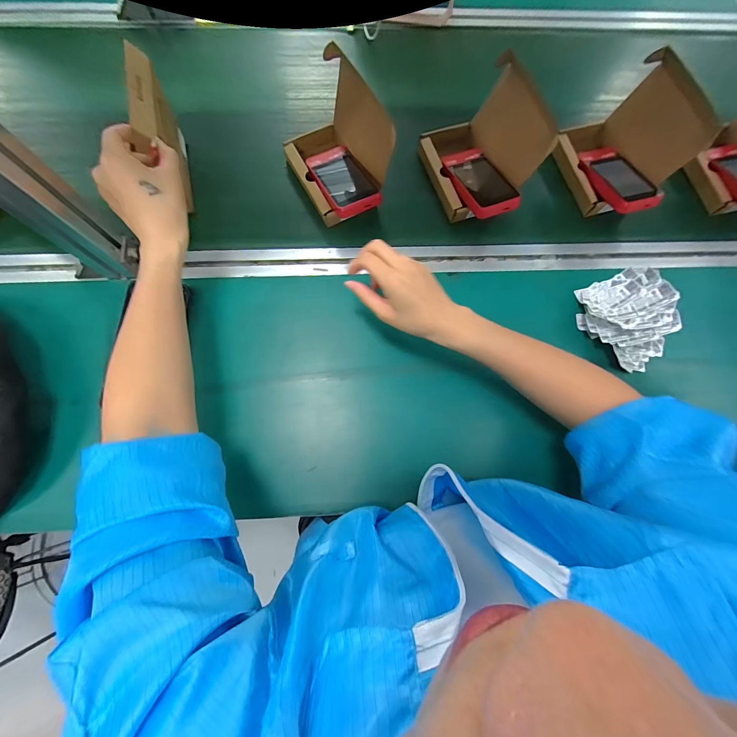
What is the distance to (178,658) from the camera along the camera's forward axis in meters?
0.160

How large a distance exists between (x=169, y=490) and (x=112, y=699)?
0.345 feet

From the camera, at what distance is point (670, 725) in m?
0.071

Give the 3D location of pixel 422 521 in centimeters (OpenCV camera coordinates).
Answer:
(4.4, 12.5, 27.3)

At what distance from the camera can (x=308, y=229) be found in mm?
477

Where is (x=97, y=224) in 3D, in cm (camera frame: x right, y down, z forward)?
(-29.8, -15.9, 36.8)

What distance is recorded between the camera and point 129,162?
0.317 meters

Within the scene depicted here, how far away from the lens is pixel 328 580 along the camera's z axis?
0.231 meters

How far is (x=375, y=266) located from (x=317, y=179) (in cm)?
20.3

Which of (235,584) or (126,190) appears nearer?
(235,584)

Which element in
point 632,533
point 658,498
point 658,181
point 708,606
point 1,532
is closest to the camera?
point 708,606

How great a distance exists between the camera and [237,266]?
0.453 m

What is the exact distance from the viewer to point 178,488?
0.776ft

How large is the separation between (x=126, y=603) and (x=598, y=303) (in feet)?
1.781

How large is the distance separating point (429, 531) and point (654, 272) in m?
0.401

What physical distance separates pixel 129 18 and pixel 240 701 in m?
0.905

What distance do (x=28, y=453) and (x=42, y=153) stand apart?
0.504 m

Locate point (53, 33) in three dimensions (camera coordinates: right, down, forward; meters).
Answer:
(-0.497, -0.530, 0.529)

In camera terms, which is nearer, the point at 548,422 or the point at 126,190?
the point at 126,190

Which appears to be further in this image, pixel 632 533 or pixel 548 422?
pixel 548 422

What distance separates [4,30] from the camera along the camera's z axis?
505mm

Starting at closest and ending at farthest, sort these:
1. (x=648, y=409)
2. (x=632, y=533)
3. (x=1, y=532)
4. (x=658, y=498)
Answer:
(x=632, y=533) < (x=658, y=498) < (x=648, y=409) < (x=1, y=532)

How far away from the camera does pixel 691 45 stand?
828 millimetres
